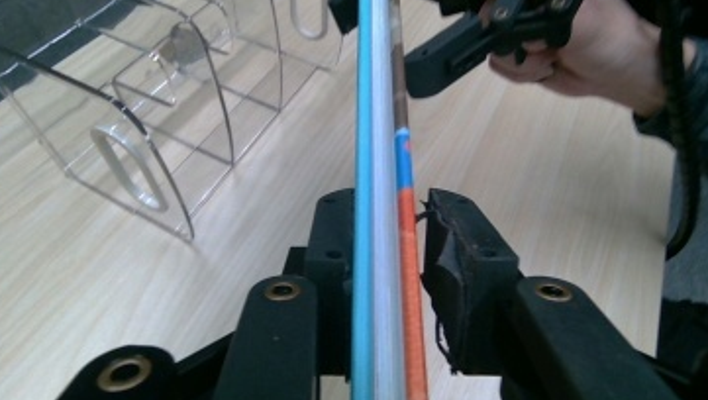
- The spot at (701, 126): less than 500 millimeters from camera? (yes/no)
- yes
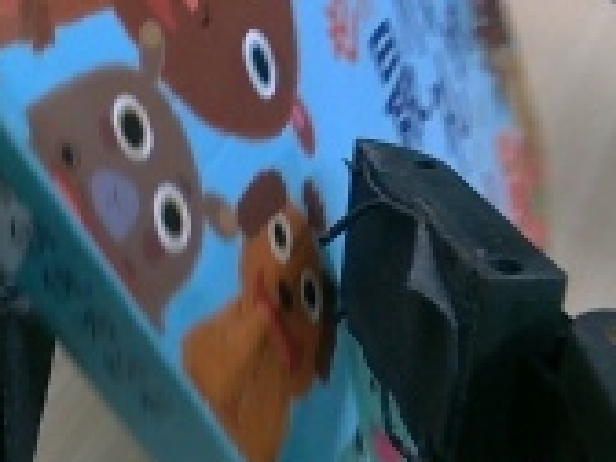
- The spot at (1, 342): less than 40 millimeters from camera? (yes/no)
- no
